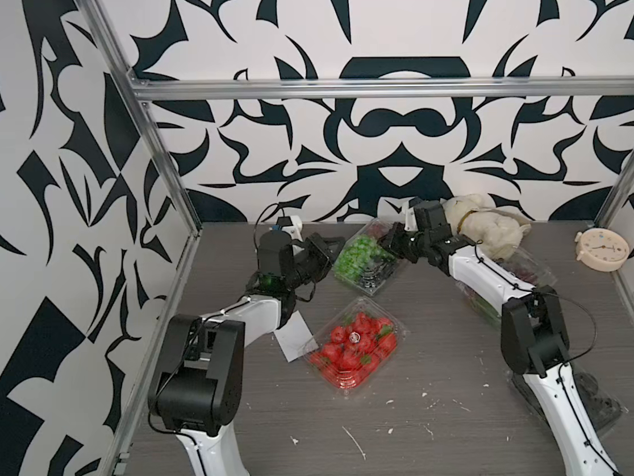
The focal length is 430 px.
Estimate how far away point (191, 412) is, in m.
0.503
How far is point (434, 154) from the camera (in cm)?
110.6
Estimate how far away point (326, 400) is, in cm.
90.9
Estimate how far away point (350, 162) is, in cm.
111.8
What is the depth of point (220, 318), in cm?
57.4
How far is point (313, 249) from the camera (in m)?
0.852
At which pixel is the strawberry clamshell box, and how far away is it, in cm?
(365, 339), 91.4 cm
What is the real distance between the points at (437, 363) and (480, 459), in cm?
21.3
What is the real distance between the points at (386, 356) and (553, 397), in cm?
35.0
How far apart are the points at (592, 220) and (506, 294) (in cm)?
73.4
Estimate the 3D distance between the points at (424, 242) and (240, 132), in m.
0.538
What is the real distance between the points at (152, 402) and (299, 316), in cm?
52.8
